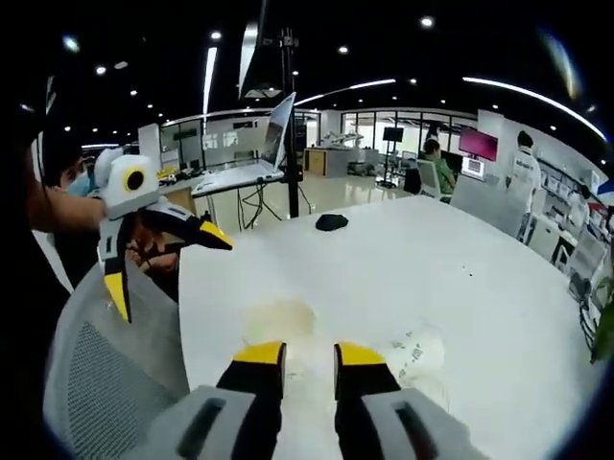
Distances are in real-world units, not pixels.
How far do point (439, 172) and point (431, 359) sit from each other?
216.3cm

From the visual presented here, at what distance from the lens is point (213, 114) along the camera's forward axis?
14.524 ft

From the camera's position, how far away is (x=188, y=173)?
1.72m

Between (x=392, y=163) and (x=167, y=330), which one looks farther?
(x=392, y=163)

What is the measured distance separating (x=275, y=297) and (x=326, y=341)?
126 mm

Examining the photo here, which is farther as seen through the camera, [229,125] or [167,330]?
[229,125]

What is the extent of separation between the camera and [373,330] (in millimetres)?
284

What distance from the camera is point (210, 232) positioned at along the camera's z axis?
9.11 inches

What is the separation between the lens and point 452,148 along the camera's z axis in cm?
388.6

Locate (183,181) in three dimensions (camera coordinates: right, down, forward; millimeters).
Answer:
(-1179, -630, 1573)

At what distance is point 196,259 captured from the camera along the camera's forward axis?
455 mm

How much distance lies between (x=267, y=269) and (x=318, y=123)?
6.08 m

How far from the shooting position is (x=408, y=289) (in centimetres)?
35.9

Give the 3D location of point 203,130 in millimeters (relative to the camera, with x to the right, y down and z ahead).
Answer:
(-3033, -3410, 4557)

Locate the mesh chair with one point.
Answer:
(106, 383)

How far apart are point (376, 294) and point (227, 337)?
0.27 m

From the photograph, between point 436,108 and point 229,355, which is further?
point 436,108

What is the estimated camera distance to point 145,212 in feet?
0.65
